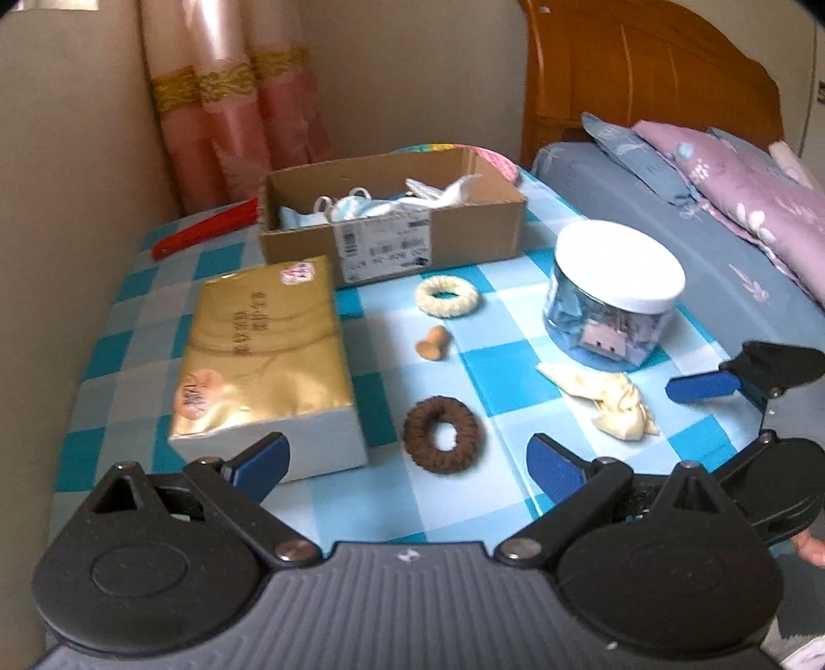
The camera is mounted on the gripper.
Taking the gold tissue pack as the reference point, is the cream scrunchie at (442, 308) to the right or to the left in the picture?
A) left
B) right
Answer: B)
Suppose the fingers open to 20 millimetres. Is the brown scrunchie at (439, 408) too wide to slip between them?
A) Yes
B) No
Answer: A)
If the brown cardboard box at (479, 231) were picked up and set down at the gold tissue pack, which way would it have moved across the image: left or right?
A) left
B) right
Answer: A)
vertically in the picture, does the brown cardboard box at (479, 231) go down or up to reach the gold tissue pack?
A) down
B) up
Answer: A)
To bring the brown cardboard box at (479, 231) over to the brown scrunchie at (439, 408), does the robot need to move it down or up in the image?
A) up
B) down
Answer: B)
For a robot that picked up the gold tissue pack, which way would it carry it to reach the brown scrunchie at (439, 408), left or right in the frame?
A) right
B) left
Answer: A)
which direction in depth does the cream scrunchie at (442, 308) travel to get to the gold tissue pack: farther from the camera or closer to it?
A) farther
B) closer
Answer: B)
